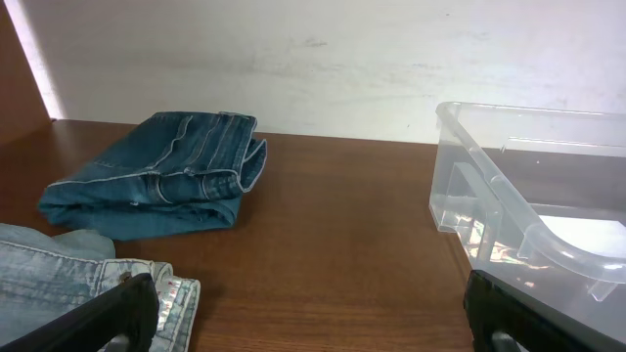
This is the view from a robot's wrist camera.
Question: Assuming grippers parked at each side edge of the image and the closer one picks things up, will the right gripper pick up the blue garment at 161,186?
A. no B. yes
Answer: A.

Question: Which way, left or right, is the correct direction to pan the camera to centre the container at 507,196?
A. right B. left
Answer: A.

